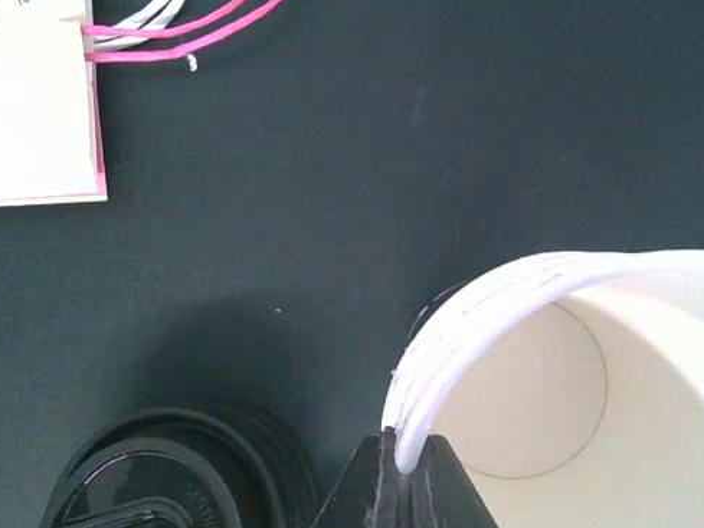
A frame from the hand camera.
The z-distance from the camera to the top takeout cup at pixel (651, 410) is 14.1 centimetres.
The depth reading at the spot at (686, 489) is 12.3 centimetres.
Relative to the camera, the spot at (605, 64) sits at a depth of 24.7 centimetres.
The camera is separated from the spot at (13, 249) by 24.1 centimetres.
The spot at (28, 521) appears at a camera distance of 23.8 centimetres.
